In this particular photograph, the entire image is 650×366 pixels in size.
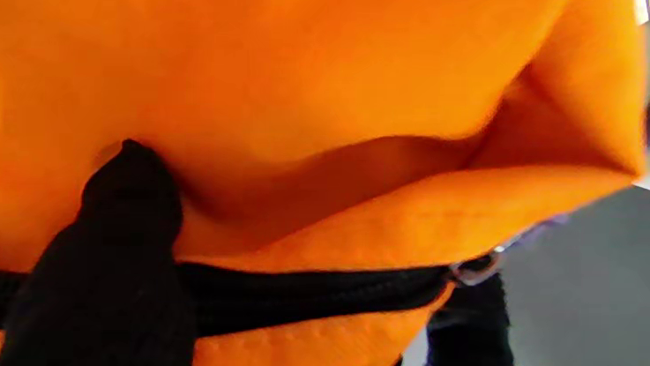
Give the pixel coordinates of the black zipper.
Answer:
[296, 287]

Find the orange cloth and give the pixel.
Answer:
(243, 10)

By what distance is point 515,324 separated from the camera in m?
0.57

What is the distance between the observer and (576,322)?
542mm

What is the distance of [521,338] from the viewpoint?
55.9 centimetres

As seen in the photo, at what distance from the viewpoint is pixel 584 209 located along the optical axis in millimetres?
583
